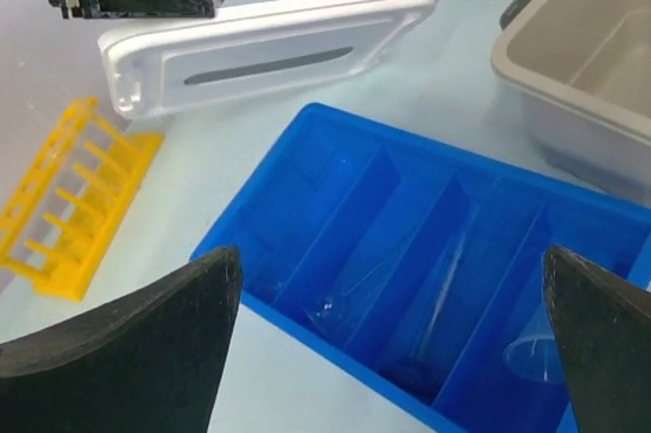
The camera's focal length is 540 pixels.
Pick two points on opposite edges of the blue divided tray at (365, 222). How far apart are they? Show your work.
Physical span ~ 19.7 cm
Opposite edges: (368, 386), (472, 153)
Span in pixels = sqrt((472 - 368)**2 + (386 - 153)**2) = 255 px
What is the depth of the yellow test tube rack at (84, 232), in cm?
64.0
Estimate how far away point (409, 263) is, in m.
0.45
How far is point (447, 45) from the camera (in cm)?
62.8
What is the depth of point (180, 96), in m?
0.45
